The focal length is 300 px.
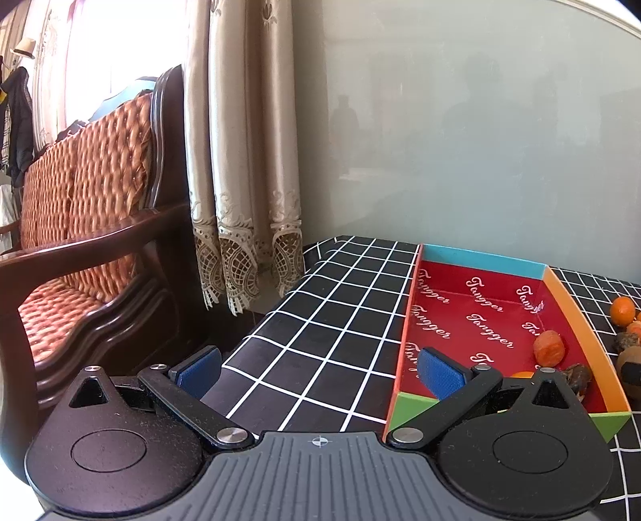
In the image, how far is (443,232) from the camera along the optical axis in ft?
1.725

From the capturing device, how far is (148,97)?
0.501 metres

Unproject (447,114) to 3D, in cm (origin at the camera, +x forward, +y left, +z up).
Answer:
(43.8, -22.5, 28.5)

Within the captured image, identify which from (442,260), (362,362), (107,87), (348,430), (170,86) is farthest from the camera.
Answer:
(107,87)

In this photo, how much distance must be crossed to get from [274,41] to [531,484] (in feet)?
1.968

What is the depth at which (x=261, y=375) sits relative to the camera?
0.769ft

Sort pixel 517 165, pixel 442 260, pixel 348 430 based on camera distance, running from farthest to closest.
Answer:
pixel 517 165 > pixel 442 260 > pixel 348 430

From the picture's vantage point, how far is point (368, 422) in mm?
191

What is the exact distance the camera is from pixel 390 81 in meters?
0.450

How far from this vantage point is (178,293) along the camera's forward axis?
60.5 centimetres

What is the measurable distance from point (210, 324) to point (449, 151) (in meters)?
0.630

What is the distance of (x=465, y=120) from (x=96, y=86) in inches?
56.73

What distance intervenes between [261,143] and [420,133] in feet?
0.948

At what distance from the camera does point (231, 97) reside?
41.7 centimetres

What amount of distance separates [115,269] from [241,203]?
0.382 meters

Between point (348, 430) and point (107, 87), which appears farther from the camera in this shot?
point (107, 87)

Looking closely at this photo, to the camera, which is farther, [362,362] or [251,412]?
[362,362]

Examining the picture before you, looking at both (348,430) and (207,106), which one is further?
(207,106)

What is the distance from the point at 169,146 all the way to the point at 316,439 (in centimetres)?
64.1

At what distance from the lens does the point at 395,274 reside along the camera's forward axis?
0.401m

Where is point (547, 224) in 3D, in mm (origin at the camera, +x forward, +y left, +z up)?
(431, -423, 97)

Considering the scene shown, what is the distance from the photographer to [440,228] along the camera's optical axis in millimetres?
525

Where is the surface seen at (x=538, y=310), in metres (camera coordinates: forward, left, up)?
(0.294, -0.267, -0.041)
